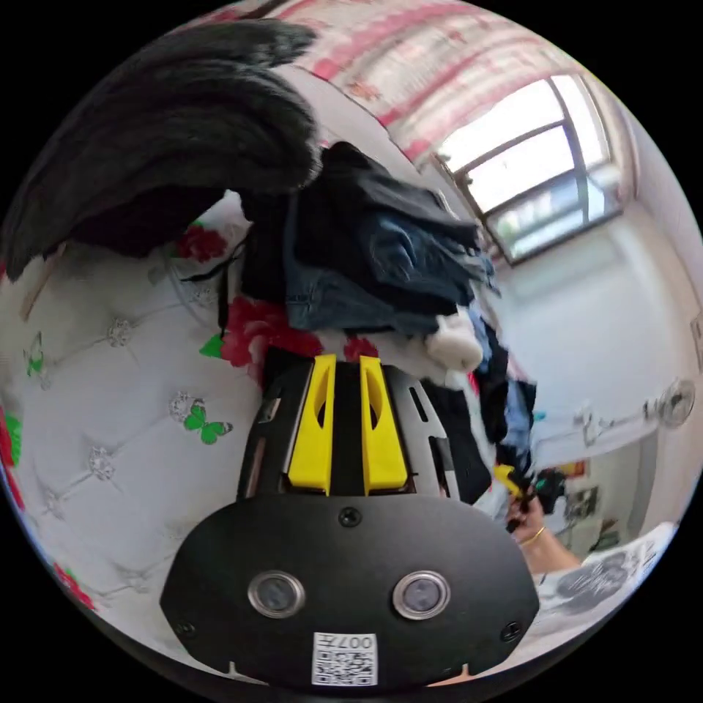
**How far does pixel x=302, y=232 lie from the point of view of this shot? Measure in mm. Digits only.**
206

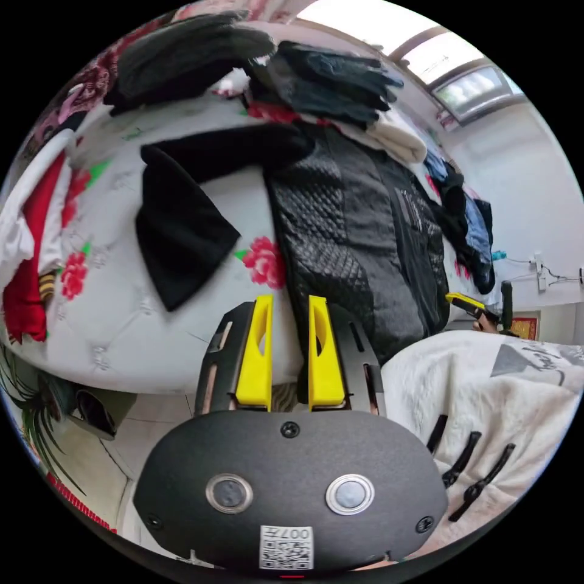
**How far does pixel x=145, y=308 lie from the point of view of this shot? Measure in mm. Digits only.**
170

